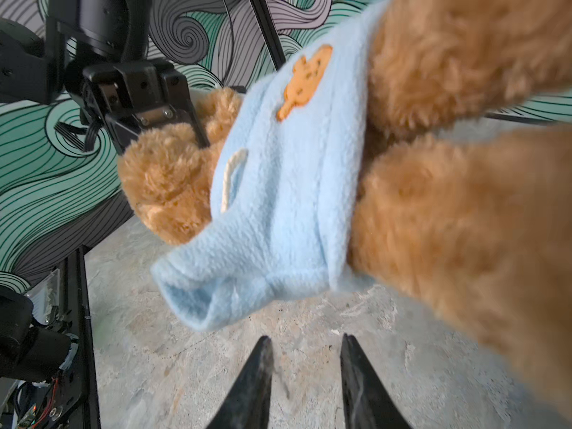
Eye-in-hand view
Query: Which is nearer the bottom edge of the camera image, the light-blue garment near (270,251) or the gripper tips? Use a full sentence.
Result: The gripper tips are closer to the bottom edge than the light-blue garment near (270,251).
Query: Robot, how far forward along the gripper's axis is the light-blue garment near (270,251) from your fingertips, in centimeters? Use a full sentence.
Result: Looking down the gripper's axis, the fingertips are behind the light-blue garment near (270,251) by 1.2 cm.
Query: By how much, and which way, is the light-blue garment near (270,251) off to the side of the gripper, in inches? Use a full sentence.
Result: Centering the tool tip on the light-blue garment near (270,251) calls for a sideways translation of 0.5 in left.
